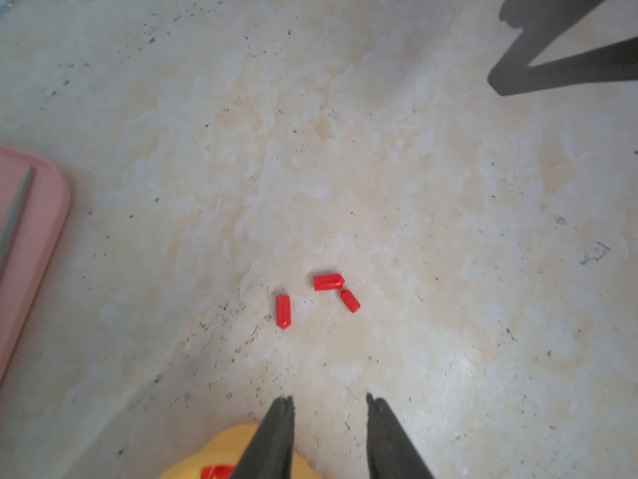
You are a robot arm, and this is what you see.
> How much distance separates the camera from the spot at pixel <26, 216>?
The spot at pixel <26, 216> sits about 20.0 cm away.
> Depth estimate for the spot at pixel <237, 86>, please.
23.4 cm, roughly.
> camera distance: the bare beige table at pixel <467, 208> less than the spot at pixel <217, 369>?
No.
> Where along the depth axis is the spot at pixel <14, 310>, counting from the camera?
The spot at pixel <14, 310> sits about 19.0 cm away.
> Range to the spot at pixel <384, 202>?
It's roughly 22.2 cm from the lens.
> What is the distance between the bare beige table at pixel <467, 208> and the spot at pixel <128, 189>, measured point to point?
About 27.6 cm.
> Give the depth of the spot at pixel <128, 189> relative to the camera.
About 21.3 cm.
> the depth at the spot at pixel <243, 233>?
About 21.1 cm.
